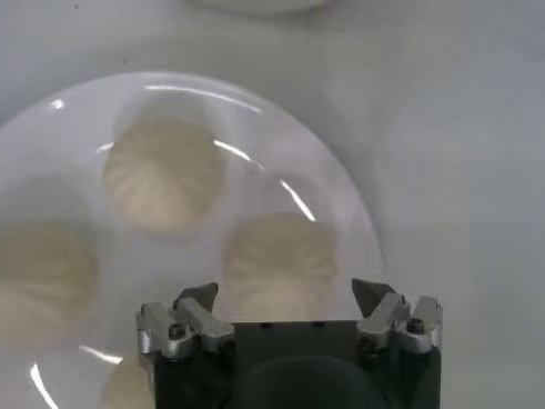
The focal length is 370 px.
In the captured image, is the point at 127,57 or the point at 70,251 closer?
the point at 70,251

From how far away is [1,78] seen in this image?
28.5 cm

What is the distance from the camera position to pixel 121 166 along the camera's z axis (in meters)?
0.27

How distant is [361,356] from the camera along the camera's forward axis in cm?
13.7

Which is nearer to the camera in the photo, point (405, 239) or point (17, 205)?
point (17, 205)

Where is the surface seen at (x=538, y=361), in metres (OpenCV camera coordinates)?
(0.221, 0.130, 0.295)

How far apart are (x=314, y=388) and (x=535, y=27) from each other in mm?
397

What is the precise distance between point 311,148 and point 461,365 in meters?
0.21

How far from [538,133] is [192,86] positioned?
0.31 meters

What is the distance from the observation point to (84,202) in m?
0.27

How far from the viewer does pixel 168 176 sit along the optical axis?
0.28 metres

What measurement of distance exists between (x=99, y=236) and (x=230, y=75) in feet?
0.54

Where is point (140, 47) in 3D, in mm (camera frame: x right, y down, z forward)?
(-108, -128, 300)

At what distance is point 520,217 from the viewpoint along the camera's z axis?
312mm

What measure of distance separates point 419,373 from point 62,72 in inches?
12.53

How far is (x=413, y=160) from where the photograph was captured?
0.31m

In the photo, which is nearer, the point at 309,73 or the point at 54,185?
the point at 54,185

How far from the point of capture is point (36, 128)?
25.8cm

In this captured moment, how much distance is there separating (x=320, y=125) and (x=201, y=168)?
105 millimetres

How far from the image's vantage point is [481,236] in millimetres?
306

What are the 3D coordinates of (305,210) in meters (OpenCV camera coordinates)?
(0.026, 0.005, 0.285)
